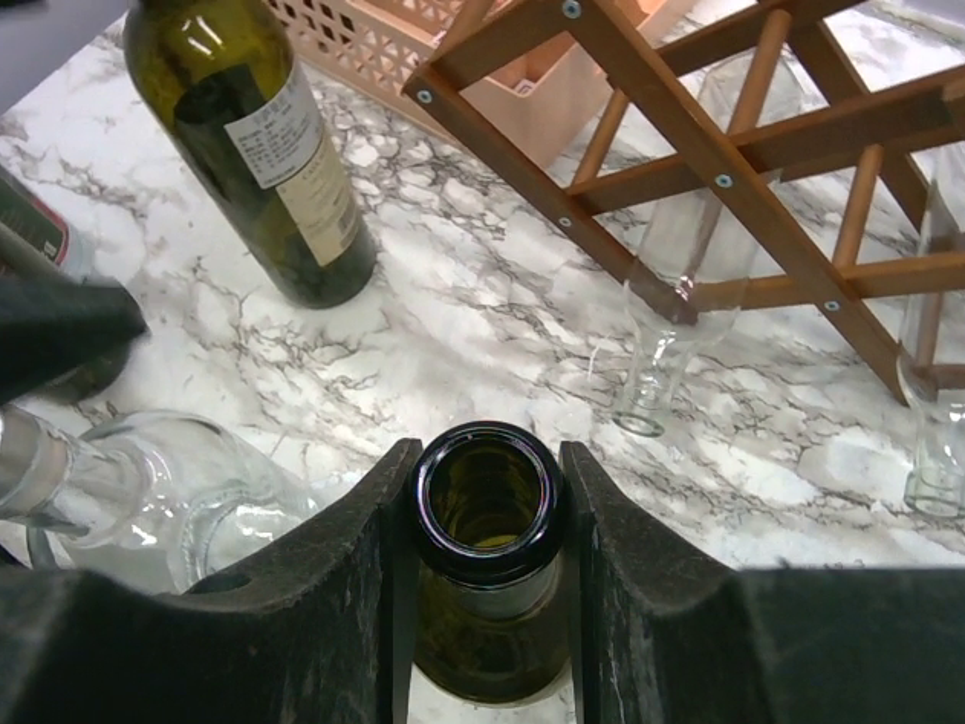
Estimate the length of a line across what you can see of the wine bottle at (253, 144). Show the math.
Real size ≈ 7.0 cm
Opposite edges: (195, 172), (319, 113)
Apparent size = √((319 − 195)² + (172 − 113)²) = 137 px
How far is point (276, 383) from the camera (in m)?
0.442
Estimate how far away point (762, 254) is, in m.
0.421
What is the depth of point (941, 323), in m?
0.407
